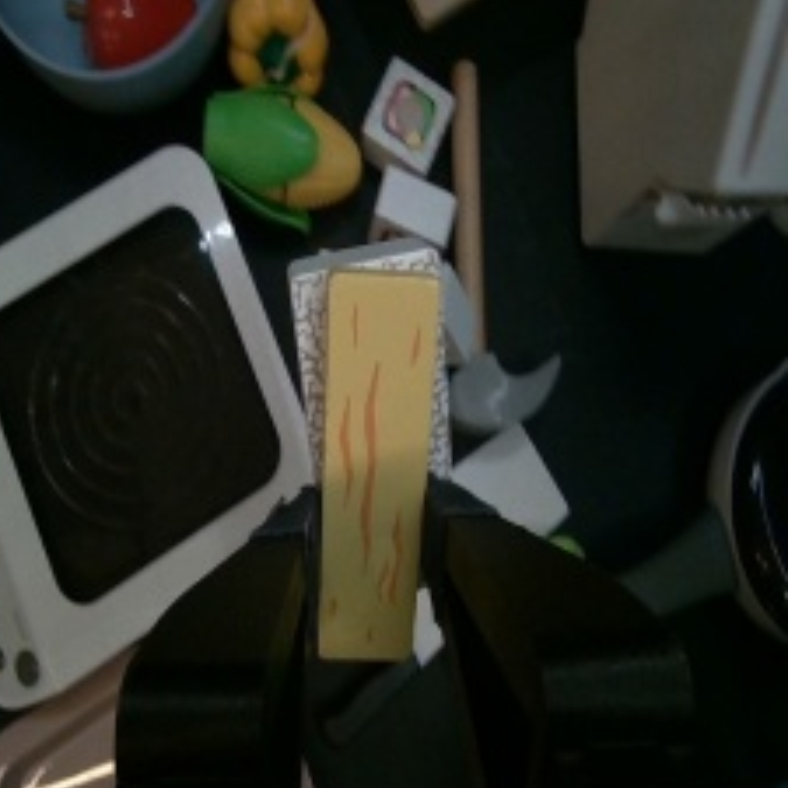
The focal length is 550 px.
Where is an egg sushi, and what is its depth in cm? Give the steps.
Pixel: (379, 460)
Edges: (323, 464), (428, 468)
Size in the image = sqrt((428 - 323)^2 + (468 - 464)^2) = 105 px
True size: about 2.4 cm
Distance from the camera = focal length * true size / size in the image = 550 * 2.4 / 105 = 12.6 cm
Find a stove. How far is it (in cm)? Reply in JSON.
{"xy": [96, 408], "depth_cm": 27.0}
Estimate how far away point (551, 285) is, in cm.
32.1
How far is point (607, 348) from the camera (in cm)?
31.9
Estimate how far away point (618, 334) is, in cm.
32.1
